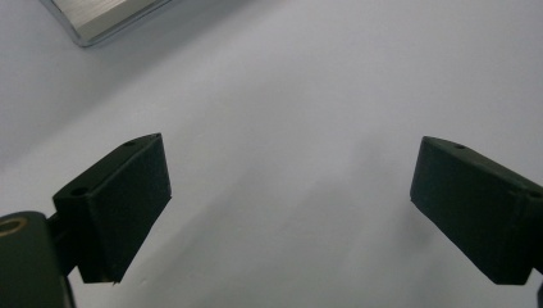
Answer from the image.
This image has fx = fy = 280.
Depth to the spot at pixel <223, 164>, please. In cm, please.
13.6

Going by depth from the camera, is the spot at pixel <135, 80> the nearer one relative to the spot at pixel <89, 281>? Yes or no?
no

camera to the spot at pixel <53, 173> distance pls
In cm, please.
13.9

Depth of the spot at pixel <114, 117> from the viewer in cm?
15.1

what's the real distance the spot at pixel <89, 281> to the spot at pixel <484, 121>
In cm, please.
17.3

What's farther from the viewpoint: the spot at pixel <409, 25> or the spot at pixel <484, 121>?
spot at pixel <409, 25>

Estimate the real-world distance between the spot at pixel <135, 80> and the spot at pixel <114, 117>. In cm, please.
2.6

